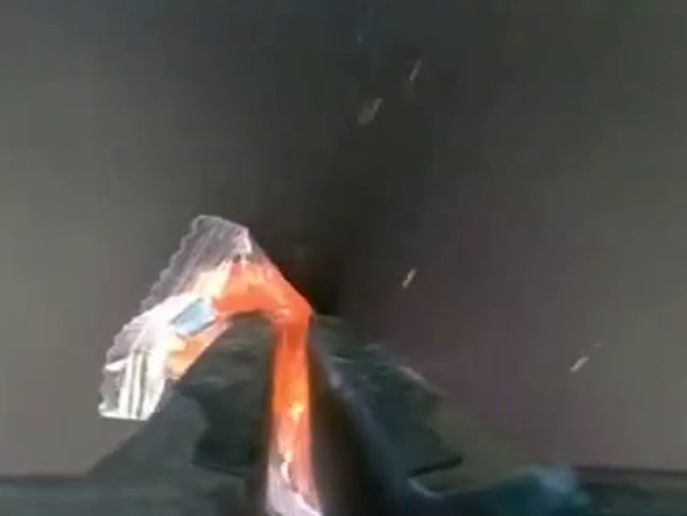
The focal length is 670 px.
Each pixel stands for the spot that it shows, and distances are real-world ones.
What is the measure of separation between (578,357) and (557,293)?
0.049 ft

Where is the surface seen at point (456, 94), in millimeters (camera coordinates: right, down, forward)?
(13, -19, 79)

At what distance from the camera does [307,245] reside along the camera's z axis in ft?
0.305

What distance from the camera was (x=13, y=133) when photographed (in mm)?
78

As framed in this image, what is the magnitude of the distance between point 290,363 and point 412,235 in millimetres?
27

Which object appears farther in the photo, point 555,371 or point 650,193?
point 555,371

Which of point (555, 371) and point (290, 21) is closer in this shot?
point (290, 21)

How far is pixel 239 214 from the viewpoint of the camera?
0.089 m

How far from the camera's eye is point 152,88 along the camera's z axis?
2.98 inches

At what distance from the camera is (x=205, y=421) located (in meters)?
0.067

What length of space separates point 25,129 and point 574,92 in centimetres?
6.5

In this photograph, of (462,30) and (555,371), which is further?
(555,371)

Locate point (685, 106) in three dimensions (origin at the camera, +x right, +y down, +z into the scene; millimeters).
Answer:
(38, -17, 82)

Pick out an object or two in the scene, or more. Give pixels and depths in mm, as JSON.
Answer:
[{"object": "red candy", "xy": [243, 303], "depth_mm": 100}]

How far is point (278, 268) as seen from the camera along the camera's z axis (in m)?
0.096

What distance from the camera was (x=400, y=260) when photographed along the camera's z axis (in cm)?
9.6

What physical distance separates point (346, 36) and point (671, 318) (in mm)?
65

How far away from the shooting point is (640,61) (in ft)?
0.255
